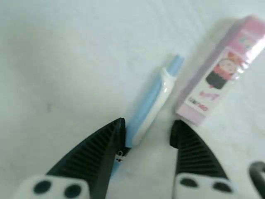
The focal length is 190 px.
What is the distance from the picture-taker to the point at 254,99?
0.385 ft

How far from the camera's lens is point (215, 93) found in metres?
0.11

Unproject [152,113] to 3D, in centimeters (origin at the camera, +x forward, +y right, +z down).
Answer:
(12.6, 1.0, 0.9)

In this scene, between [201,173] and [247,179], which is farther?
[247,179]

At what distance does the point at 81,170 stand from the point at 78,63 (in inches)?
2.70

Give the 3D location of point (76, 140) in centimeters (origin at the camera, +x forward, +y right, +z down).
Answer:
(14.1, -4.6, 3.1)

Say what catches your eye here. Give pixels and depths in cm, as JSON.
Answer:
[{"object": "pink box", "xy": [221, 70], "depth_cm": 10.8}, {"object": "blue pen", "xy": [151, 101], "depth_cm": 12.4}]

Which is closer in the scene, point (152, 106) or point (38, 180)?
point (38, 180)

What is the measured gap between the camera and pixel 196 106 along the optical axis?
117 millimetres

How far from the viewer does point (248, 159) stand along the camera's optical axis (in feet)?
0.42

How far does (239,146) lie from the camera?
0.418 ft

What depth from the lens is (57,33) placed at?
0.392 ft

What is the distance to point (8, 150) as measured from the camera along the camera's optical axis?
15.0cm

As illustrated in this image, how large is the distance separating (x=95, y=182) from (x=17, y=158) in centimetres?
10.5

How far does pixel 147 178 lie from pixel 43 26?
0.420ft

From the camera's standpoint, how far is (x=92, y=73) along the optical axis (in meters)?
0.12

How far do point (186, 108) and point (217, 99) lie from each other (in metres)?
0.02
